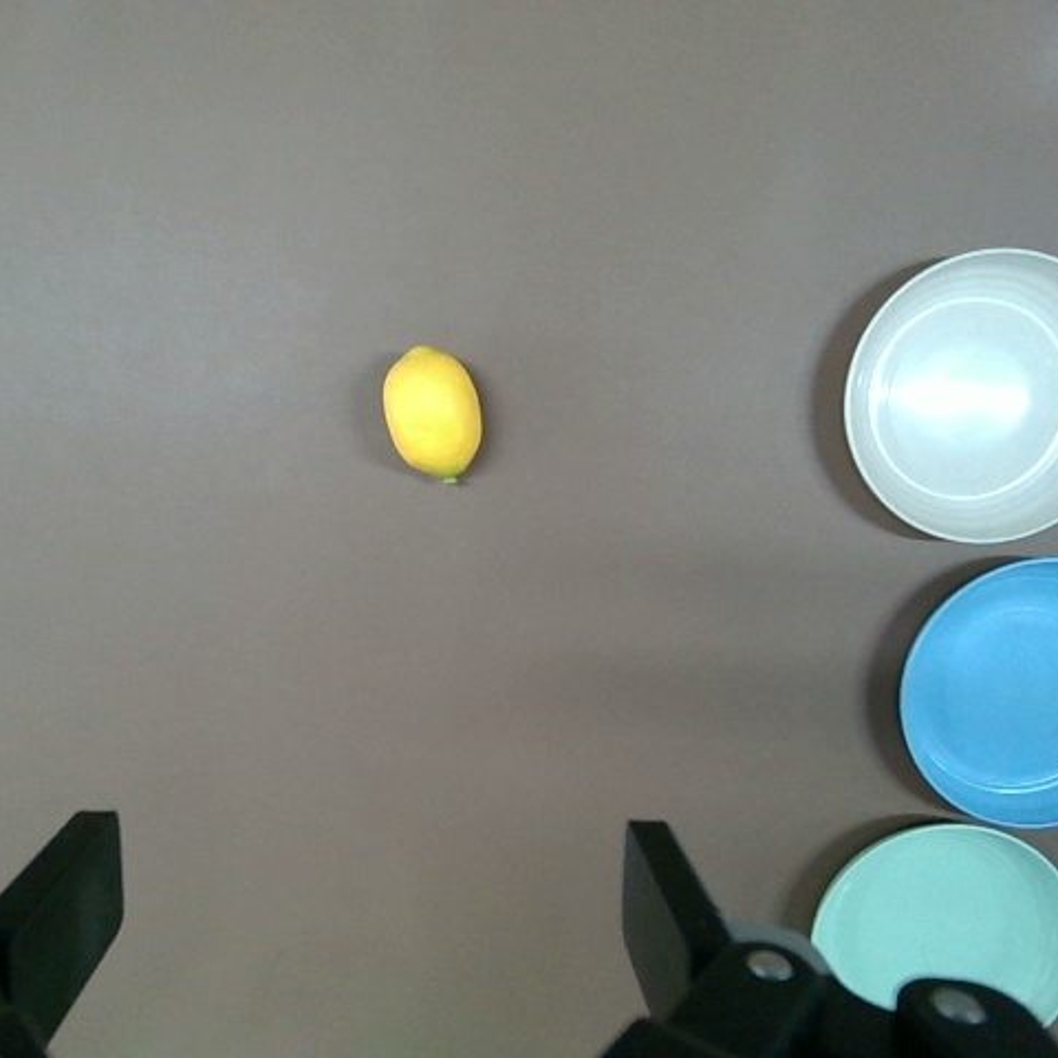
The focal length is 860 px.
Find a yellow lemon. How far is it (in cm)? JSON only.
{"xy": [430, 413], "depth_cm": 54.6}
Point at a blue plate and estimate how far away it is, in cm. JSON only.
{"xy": [1021, 691], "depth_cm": 61.7}
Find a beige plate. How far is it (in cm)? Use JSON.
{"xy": [988, 393], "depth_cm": 58.8}
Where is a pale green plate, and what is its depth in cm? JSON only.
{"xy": [946, 920], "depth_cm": 64.2}
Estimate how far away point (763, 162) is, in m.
0.580
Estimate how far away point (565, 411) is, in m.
0.606
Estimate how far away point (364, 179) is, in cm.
58.8
